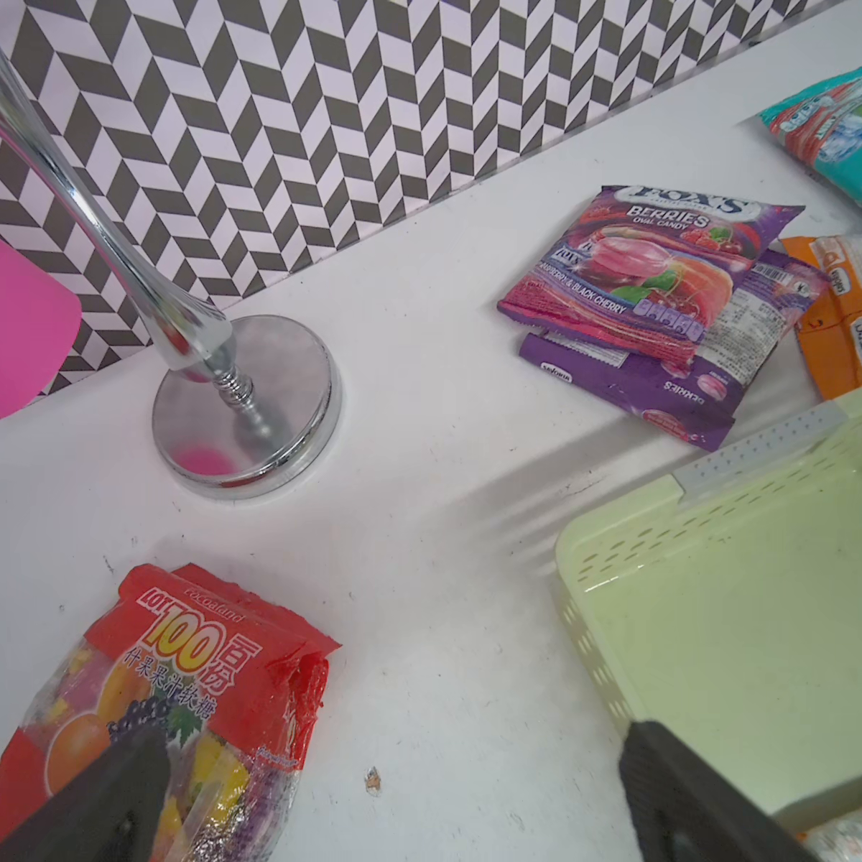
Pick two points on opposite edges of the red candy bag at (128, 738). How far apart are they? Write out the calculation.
Actual size ≈ 16.5 cm
Endpoints: (36, 694), (287, 816)
Size in the image = √((287 - 36)² + (816 - 694)²) = 279 px
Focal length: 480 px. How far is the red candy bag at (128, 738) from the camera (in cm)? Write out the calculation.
Depth = focal length · actual size / size in the image = 480 · 16.5 / 279 = 28.4 cm
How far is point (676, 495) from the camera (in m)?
0.224
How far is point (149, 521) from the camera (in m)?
0.381
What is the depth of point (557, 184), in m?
0.446
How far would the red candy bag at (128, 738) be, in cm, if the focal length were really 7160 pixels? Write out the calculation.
Depth = focal length · actual size / size in the image = 7160 · 16.5 / 279 = 423.4 cm
